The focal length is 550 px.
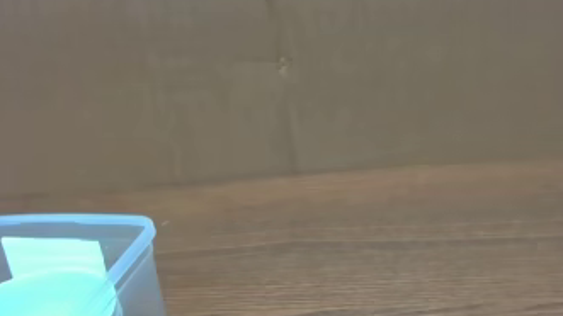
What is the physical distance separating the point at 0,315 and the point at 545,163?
1.704ft

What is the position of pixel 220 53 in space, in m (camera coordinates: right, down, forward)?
(-0.063, -0.110, 0.600)

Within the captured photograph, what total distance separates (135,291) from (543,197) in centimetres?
37.9

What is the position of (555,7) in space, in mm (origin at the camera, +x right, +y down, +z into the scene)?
(266, -146, 527)

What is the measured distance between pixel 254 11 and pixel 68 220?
0.297 m

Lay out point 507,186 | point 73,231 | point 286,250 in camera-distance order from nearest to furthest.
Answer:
point 73,231, point 286,250, point 507,186

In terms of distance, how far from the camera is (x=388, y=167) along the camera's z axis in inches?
24.39

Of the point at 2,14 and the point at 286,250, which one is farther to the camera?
the point at 2,14

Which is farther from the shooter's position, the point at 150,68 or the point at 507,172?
the point at 150,68

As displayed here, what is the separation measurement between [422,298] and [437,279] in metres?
0.026

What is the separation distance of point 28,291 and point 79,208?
279 mm

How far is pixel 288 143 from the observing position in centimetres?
62.8

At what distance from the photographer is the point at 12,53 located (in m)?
0.638

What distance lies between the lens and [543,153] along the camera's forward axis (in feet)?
1.915

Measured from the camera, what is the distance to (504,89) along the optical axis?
56.5cm

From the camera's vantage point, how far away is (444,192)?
0.546 meters

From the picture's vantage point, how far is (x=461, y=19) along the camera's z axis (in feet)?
1.791

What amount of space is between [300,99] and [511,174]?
0.777 ft

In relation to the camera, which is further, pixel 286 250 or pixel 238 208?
pixel 238 208

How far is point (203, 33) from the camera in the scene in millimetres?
594

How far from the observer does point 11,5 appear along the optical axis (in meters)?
0.617

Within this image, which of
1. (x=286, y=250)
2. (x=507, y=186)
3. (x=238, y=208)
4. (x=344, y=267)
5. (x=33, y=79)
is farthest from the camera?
(x=33, y=79)

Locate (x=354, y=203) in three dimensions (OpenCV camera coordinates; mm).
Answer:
(75, 46, 556)
